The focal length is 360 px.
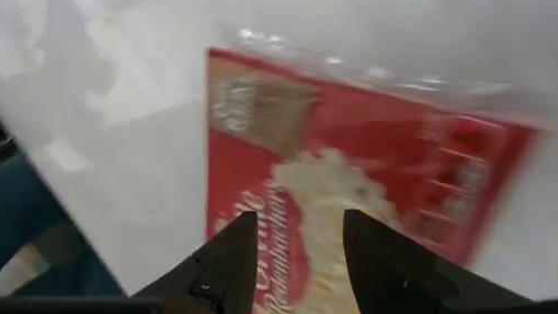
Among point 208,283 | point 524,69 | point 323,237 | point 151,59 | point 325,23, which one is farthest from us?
point 151,59

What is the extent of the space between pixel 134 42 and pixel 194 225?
10.5 cm

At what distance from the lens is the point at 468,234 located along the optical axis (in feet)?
0.390

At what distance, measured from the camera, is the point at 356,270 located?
9.4 centimetres

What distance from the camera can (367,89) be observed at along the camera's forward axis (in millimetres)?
117

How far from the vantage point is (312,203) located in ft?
0.463

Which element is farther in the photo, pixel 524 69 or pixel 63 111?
pixel 63 111

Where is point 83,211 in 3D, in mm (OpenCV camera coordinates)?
(-151, 42, 269)

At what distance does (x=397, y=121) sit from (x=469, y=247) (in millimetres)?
49

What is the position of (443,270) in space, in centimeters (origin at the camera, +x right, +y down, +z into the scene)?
(3.1, 2.1, 6.8)

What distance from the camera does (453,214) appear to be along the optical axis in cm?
11.8

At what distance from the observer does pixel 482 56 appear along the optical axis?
0.343ft

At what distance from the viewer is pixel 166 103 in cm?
17.9

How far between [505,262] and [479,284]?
76mm

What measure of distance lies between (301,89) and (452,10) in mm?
51

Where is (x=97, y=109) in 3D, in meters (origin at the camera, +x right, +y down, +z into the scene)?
(-0.110, -0.029, 0.211)

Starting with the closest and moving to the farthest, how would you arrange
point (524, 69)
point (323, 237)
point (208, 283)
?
point (208, 283) → point (524, 69) → point (323, 237)

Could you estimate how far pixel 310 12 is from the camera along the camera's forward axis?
0.409 feet

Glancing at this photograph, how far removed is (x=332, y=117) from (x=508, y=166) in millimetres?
55

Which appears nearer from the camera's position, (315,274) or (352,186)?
(352,186)

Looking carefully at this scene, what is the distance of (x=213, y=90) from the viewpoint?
0.148 meters

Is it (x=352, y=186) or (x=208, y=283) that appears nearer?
(x=208, y=283)

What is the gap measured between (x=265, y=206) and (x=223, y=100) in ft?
0.158
